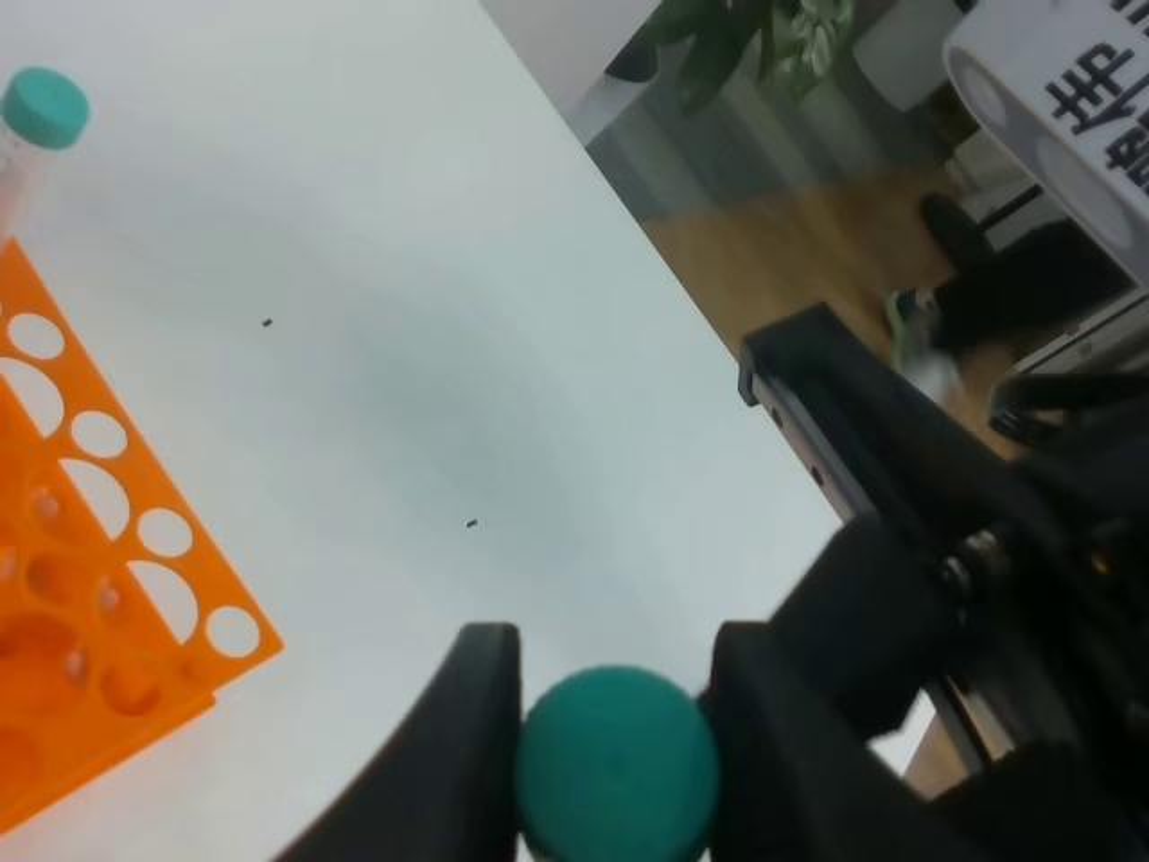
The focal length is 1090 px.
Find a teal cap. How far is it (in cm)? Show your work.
Pixel: (616, 764)
Edges: (516, 764), (717, 764)
Size in the image = 717 - 516 = 201 px
Physical size: about 1.9 cm
Distance from the camera = focal length * physical size / size in the image = 1090 * 1.9 / 201 = 10.3 cm
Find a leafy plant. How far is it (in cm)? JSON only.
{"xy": [799, 35], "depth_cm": 146.3}
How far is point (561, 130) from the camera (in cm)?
75.9
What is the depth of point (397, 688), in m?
0.413
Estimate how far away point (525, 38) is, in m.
1.012
